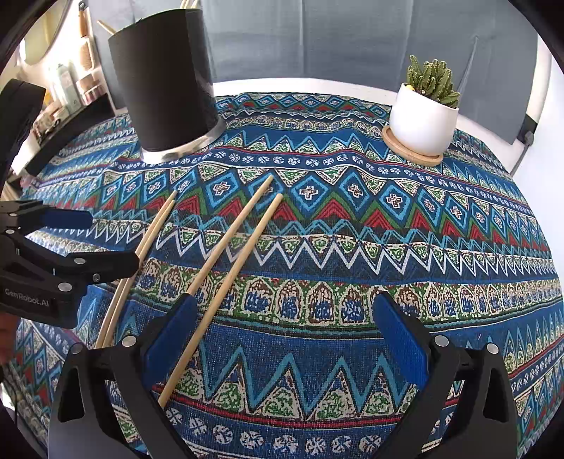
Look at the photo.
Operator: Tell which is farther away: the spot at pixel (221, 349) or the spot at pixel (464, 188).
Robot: the spot at pixel (464, 188)
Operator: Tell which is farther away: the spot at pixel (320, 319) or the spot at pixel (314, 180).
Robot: the spot at pixel (314, 180)
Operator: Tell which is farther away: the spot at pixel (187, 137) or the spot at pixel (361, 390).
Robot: the spot at pixel (187, 137)
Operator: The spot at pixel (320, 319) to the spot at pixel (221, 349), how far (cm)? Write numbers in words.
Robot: six centimetres
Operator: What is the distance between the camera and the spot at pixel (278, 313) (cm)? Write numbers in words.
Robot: eleven centimetres
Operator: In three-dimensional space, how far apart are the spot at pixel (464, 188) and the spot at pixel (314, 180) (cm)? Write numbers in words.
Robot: eighteen centimetres
